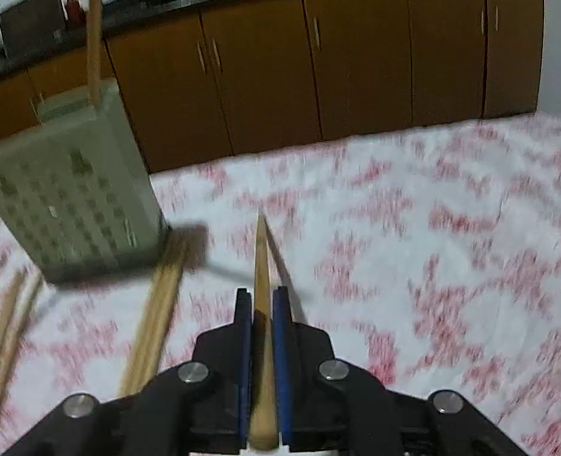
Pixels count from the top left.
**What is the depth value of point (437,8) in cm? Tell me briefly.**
The camera is 118 centimetres from point (437,8).

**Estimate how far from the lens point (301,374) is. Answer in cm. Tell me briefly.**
8 centimetres from the camera.

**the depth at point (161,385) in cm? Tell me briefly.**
7 centimetres.

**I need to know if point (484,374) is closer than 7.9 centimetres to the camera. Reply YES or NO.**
NO

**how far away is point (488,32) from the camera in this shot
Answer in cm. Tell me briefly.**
Around 123 centimetres.

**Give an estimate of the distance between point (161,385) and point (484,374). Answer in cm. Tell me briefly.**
Approximately 19 centimetres.

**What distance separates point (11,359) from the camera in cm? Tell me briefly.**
The camera is 23 centimetres from point (11,359).

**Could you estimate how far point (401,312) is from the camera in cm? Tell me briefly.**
About 23 centimetres from the camera.

